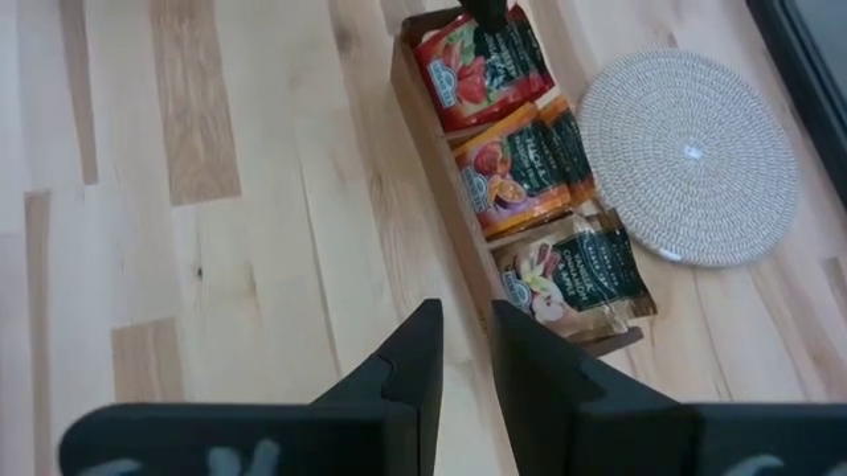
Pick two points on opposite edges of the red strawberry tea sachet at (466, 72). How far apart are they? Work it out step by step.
True size ~ 7.8 cm
Edges: (427, 88), (538, 44)
Size in pixels = sqrt((538 - 427)**2 + (88 - 44)**2) = 119 px
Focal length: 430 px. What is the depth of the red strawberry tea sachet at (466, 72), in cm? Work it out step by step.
Depth = focal length * true size / size in pixels = 430 * 7.8 / 119 = 28.2 cm
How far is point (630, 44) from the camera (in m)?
0.384
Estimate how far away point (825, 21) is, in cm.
39.5
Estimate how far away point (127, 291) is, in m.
0.274
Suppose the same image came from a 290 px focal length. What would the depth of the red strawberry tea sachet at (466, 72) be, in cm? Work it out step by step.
Depth = focal length * true size / size in pixels = 290 * 7.8 / 119 = 19.0 cm
